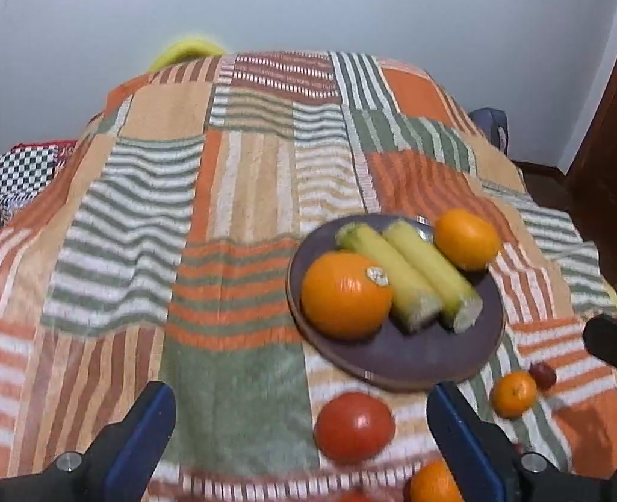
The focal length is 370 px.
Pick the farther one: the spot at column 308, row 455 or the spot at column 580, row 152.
the spot at column 580, row 152
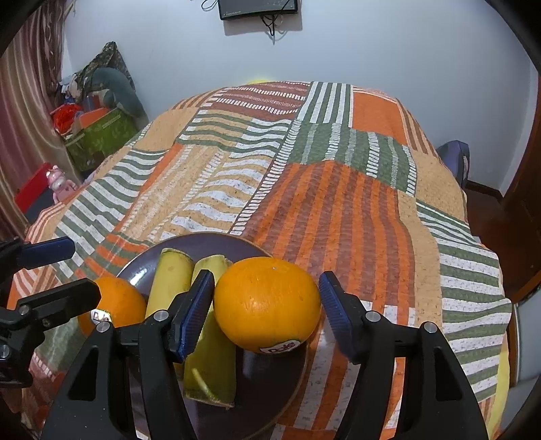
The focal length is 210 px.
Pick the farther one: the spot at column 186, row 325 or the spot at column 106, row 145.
the spot at column 106, row 145
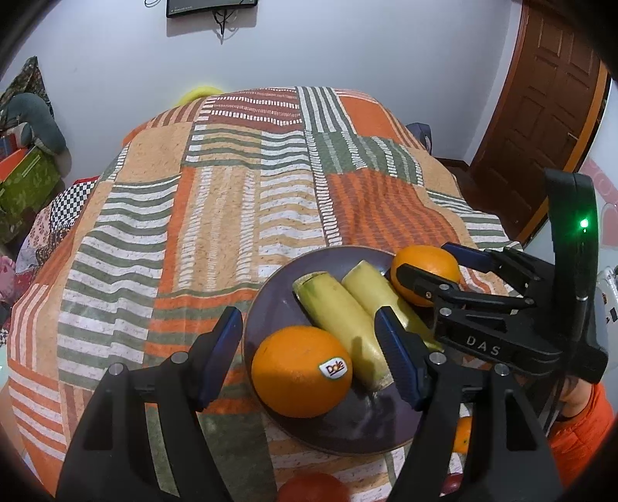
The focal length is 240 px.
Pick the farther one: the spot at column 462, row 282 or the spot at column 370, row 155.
the spot at column 370, row 155
